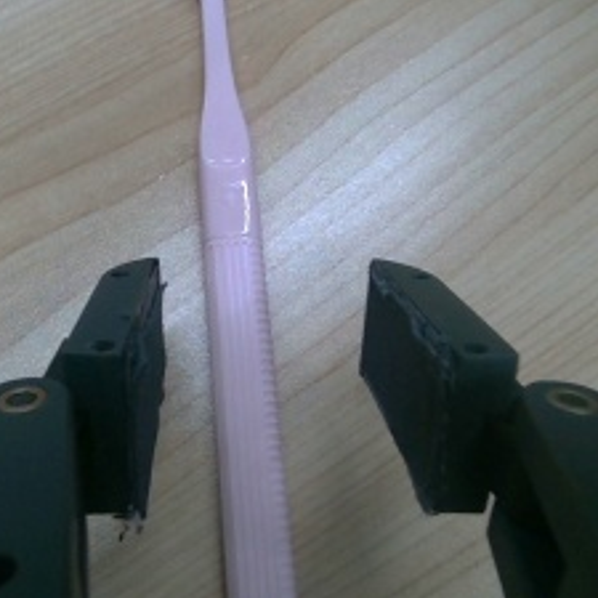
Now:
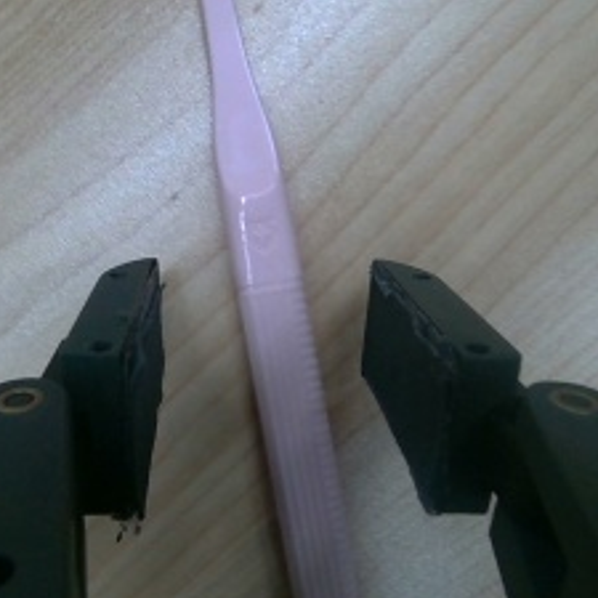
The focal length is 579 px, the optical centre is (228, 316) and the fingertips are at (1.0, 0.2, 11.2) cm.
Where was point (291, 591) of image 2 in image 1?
[237, 590]
